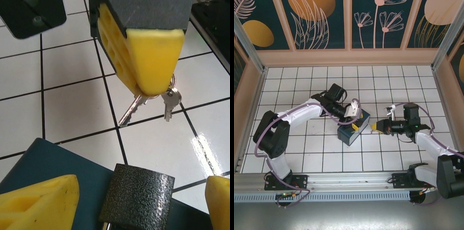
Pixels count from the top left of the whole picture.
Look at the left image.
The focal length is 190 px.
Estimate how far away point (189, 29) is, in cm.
37.4
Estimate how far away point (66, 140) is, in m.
0.26
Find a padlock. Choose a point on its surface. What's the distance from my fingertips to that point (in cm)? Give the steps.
Where the fingertips would meet: pixel (142, 185), depth ≈ 9.4 cm
Padlock: pixel (136, 196), depth ≈ 8.7 cm
Forward = object depth - fingertip depth = 8.7 - 9.4 = -0.7 cm
Right of the fingertips ≈ -0.3 cm
Down from the fingertips ≈ 0.3 cm
Distance = √(forward² + right² + down²) = √((-0.7)² + (-0.3)² + 0.3²) = 0.8 cm
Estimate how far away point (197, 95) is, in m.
0.29
